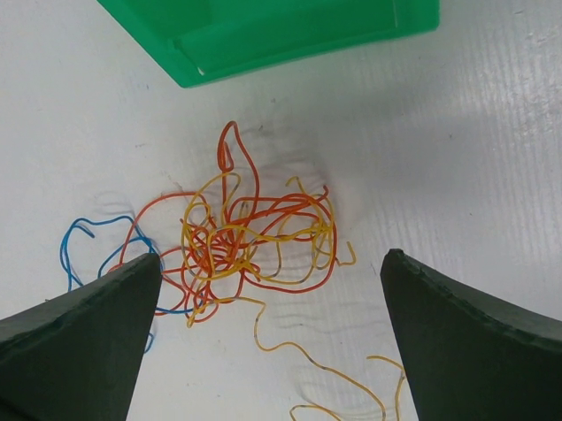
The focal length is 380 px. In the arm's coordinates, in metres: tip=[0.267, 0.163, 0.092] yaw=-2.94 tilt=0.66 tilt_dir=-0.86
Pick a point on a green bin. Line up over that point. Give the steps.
Green bin: pixel (211, 36)
Where the gripper would land: (320, 204)
Error right in the image: about -0.038 m
Error up in the image: about 0.084 m
Image right, in the arm's axes = (cos(yaw), sin(yaw)) = (cos(-2.94), sin(-2.94)) = (-0.980, -0.200)
Image up, in the arm's axes = (-sin(yaw), cos(yaw)) = (0.200, -0.980)
Move = error right * image right + error up * image up = -0.038 * (-0.980, -0.200) + 0.084 * (0.200, -0.980) = (0.054, -0.075) m
Goal = tip + move = (0.267, 0.163) + (0.054, -0.075) = (0.321, 0.088) m
Length of the move = sqrt(0.054^2 + (-0.075)^2) = 0.092 m
Lined up before moving (within 0.02 m)? 0.092 >= 0.02, so no
